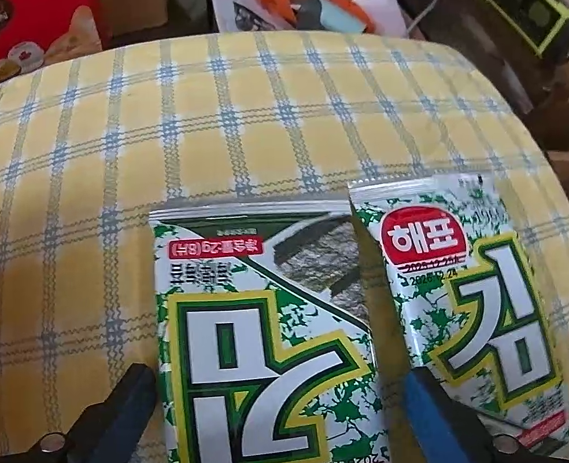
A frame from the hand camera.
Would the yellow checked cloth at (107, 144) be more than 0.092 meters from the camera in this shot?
yes

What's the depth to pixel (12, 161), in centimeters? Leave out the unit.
14.7

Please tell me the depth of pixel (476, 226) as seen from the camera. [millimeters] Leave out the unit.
141

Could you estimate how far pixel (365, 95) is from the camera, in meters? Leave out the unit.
0.190

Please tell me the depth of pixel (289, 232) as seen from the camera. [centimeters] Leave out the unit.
12.9

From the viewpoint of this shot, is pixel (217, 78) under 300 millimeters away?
yes

